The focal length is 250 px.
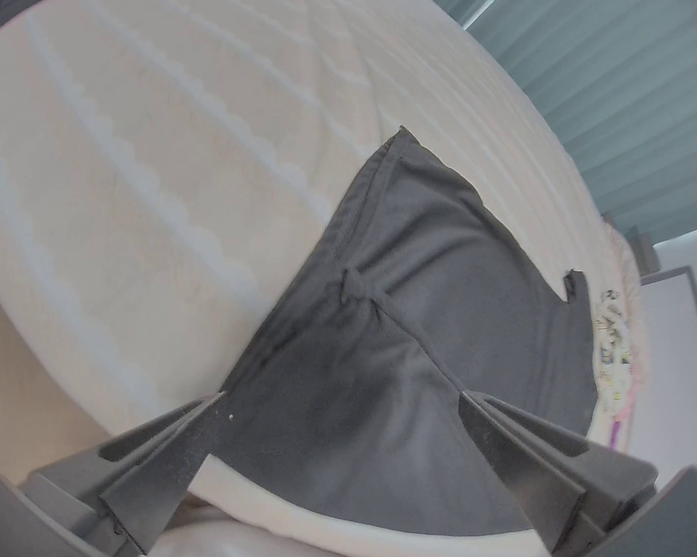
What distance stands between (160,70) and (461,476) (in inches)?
16.11

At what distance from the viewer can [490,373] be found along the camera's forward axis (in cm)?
21.2

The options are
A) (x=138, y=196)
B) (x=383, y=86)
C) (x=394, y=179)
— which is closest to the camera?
(x=138, y=196)

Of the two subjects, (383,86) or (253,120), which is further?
(383,86)

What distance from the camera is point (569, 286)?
1.218ft

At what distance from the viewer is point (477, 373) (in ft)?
0.663

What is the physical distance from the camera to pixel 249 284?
0.137 metres

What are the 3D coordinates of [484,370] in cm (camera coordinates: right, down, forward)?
(12.5, 8.5, 20.8)

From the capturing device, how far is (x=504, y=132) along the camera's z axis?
41.4cm

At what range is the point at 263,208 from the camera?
0.151 metres

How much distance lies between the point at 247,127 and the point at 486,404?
0.214 m

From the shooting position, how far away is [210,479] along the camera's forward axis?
0.101m

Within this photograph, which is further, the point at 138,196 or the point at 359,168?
the point at 359,168

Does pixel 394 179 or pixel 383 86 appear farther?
pixel 383 86

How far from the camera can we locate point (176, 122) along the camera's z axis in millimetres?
134

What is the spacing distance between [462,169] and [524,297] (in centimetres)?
17.5

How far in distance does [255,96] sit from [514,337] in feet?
1.125

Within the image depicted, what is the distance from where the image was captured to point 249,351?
125mm

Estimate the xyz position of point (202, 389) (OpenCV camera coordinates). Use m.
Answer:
(-0.074, 0.057, 0.112)

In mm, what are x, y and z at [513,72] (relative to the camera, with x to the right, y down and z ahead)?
(892, -1099, 960)

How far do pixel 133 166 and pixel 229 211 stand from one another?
0.070 metres

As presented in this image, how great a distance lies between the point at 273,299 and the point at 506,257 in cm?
26.2

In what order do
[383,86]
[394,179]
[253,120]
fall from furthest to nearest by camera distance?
[383,86] → [394,179] → [253,120]
